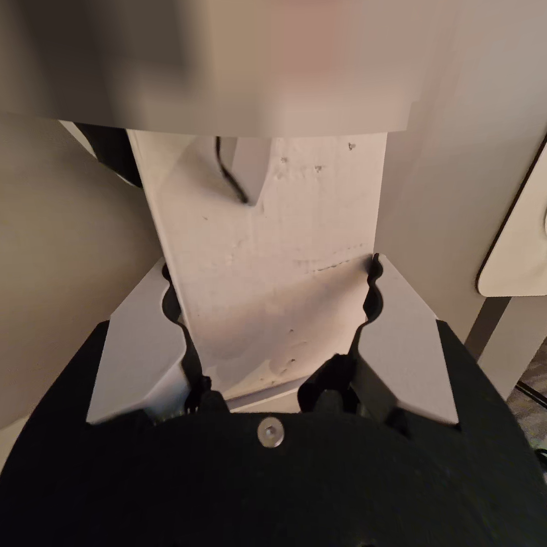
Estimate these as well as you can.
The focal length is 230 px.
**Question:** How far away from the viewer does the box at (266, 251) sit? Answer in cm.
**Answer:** 10.6

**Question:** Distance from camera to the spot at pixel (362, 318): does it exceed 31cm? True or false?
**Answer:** False.

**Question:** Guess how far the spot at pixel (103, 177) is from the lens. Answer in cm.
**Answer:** 12.2

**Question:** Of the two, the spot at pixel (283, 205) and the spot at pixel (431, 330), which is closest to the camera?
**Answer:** spot at pixel (431, 330)

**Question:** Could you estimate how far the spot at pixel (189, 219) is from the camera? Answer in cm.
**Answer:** 9.1

